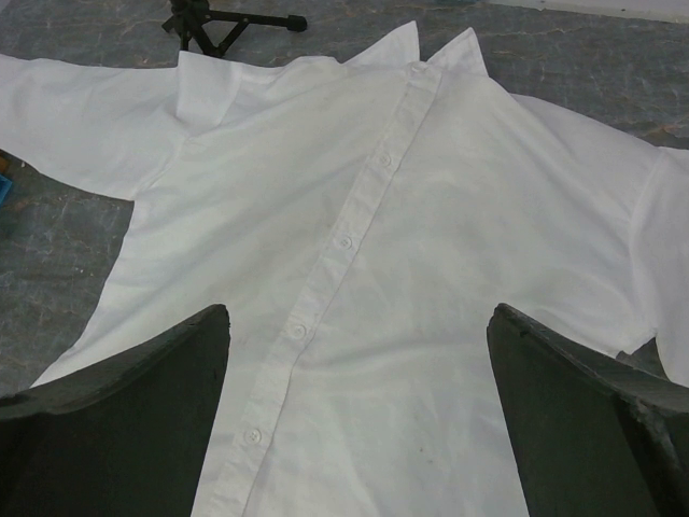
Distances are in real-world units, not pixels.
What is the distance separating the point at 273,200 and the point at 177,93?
192 millimetres

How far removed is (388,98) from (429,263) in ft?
0.511

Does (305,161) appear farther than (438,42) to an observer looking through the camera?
No

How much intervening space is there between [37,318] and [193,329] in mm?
428

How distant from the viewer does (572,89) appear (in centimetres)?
41.7

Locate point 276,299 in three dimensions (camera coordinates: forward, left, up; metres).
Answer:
(0.398, 0.058, -0.035)

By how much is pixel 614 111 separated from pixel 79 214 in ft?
1.747

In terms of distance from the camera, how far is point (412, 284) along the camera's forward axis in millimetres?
370

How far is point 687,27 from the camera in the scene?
16.34 inches

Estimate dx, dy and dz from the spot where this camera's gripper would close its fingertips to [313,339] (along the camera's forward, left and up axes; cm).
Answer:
(22.4, 2.9, -4.8)

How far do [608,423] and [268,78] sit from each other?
0.485 m

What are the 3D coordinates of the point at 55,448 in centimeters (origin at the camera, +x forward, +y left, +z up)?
(6.6, 4.0, -2.7)

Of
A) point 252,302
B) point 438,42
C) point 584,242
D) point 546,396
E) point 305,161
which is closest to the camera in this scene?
point 546,396

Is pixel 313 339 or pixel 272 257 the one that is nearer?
pixel 313 339

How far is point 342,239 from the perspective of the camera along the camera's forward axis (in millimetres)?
396

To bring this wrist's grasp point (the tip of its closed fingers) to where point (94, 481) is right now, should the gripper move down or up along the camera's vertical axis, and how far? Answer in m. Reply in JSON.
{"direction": "down", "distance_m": 0.019}

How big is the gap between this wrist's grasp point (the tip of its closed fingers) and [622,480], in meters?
0.090

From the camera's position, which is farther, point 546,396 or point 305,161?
point 305,161

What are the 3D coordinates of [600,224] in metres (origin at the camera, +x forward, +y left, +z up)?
(0.330, -0.186, 0.025)

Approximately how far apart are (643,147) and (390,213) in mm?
199

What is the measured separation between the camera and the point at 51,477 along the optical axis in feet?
0.216

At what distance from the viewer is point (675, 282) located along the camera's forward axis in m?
0.310

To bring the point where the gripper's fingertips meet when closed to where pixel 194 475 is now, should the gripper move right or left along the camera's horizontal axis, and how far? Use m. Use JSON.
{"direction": "left", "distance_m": 0.043}

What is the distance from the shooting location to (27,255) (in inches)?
19.41

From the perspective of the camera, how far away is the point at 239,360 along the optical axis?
387mm

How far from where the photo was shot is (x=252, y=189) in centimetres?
44.1

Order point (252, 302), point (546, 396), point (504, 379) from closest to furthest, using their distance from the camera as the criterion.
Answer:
point (546, 396) → point (504, 379) → point (252, 302)
